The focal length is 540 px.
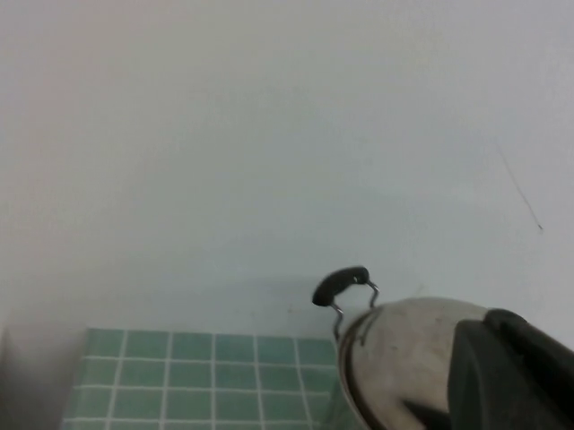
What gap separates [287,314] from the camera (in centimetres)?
63.9

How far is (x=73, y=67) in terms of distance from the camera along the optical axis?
1.514ft

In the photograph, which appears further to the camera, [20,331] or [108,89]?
[20,331]

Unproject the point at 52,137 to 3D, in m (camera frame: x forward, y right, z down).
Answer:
(0.487, -0.206, -0.076)

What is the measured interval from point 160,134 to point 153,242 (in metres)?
0.118

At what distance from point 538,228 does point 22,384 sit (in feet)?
2.039

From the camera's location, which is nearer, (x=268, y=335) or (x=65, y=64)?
(x=65, y=64)

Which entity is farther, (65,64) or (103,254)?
(103,254)

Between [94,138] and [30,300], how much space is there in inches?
7.81

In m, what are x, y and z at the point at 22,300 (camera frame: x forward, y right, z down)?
(0.569, -0.271, 0.081)

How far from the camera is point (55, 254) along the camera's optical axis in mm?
547

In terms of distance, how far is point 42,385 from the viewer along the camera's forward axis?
2.067 ft

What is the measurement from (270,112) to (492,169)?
252 mm

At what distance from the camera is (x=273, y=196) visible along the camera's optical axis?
1.826ft

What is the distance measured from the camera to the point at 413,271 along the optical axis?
64.2 centimetres

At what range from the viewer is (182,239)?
0.563 meters

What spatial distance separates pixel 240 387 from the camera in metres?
0.571

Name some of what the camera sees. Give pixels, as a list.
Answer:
- lid (404, 350)
